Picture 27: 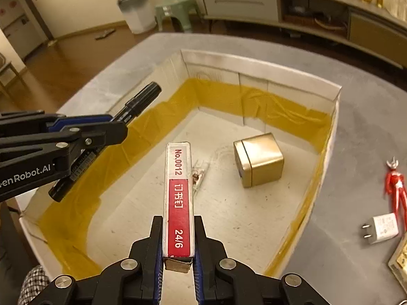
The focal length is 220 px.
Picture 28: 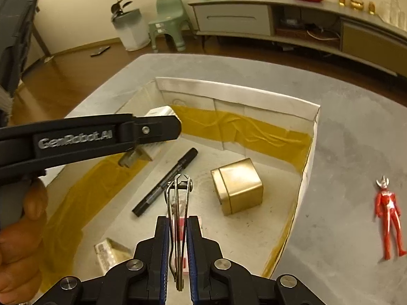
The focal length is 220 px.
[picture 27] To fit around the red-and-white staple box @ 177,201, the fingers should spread fourteen millimetres.
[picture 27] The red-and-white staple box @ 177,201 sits one hundred four millimetres from the camera.
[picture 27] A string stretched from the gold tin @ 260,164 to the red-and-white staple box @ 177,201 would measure one hundred fifty-eight millimetres.
